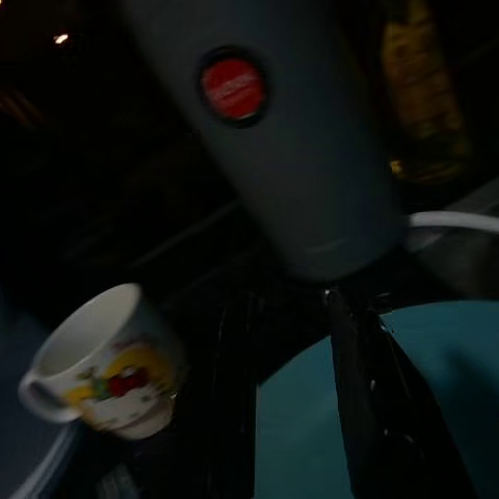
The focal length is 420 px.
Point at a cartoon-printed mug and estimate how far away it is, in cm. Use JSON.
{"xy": [107, 360], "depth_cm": 25.9}
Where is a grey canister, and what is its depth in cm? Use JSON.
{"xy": [280, 134], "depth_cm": 26.2}
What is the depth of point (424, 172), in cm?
36.6
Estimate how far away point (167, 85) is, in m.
0.268
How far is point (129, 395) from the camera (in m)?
0.271
